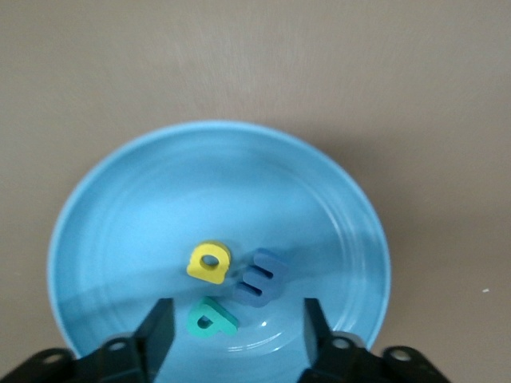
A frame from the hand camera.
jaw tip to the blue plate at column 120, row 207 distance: 9 centimetres
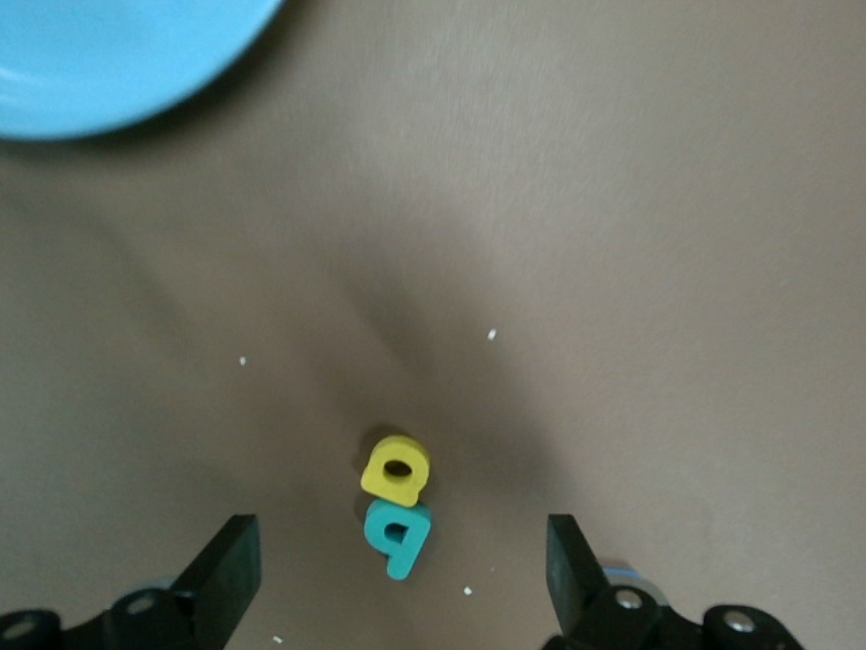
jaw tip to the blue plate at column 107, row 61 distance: 18 centimetres
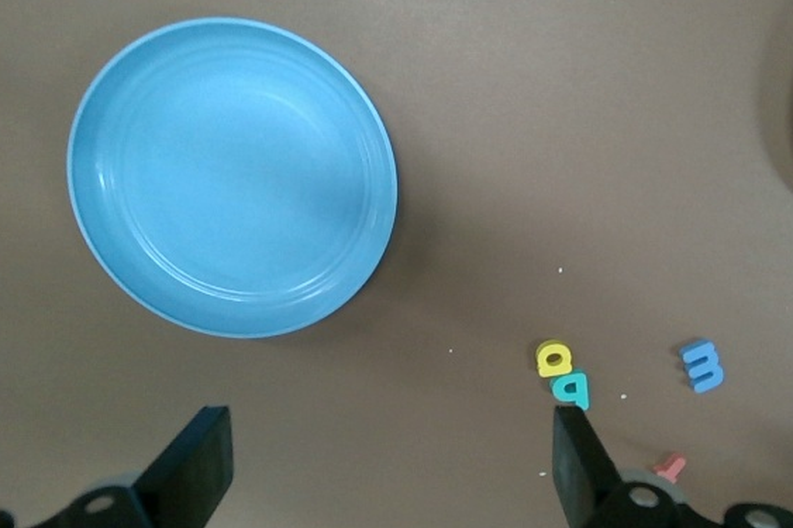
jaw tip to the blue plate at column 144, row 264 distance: 25 centimetres
